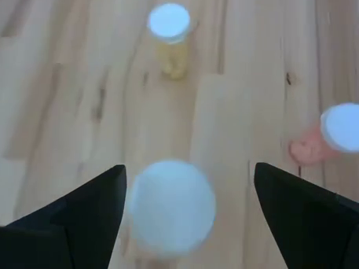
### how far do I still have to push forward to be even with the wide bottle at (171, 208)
0.009 metres.

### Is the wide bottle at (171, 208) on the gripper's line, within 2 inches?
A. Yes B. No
A

